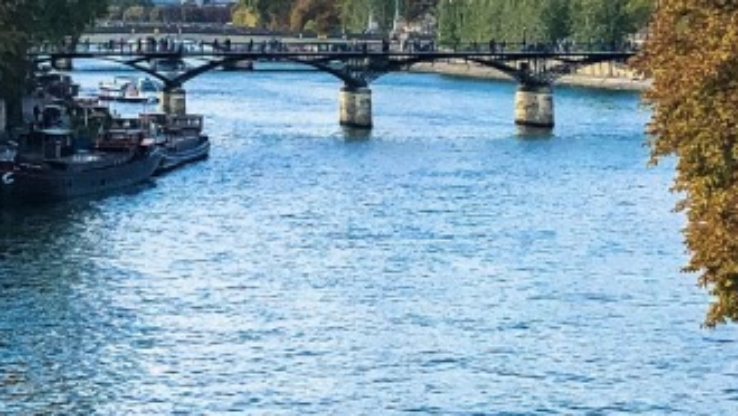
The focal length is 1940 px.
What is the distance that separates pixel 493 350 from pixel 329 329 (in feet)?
18.6

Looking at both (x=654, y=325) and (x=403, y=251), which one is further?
(x=403, y=251)

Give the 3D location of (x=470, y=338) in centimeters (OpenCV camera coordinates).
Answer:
(295, 379, 5656)

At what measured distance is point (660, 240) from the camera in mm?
78360

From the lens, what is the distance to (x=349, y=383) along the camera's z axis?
50452 mm

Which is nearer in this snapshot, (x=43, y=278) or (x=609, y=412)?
(x=609, y=412)

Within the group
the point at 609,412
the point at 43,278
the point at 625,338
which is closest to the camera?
the point at 609,412

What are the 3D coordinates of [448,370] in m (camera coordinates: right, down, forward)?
(2.12, 4.33, 52.18)

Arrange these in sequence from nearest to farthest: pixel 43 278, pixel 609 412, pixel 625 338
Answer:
pixel 609 412, pixel 625 338, pixel 43 278

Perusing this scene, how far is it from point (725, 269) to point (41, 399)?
21.3 m

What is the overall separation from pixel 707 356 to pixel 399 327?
31.2 feet

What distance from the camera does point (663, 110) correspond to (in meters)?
38.8

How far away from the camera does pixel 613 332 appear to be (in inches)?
2264

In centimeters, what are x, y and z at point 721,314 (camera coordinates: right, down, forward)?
(623, 187, 3462)

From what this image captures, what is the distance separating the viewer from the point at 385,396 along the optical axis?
161ft

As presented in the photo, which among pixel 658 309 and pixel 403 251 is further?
pixel 403 251

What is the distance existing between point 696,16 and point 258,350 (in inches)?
849

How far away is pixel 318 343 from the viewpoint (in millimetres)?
55931

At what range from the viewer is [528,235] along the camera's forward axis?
261ft

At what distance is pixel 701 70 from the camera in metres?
33.6

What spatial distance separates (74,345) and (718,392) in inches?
722

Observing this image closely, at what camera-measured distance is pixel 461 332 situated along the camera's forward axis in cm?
5764

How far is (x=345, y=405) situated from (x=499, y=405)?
3784mm
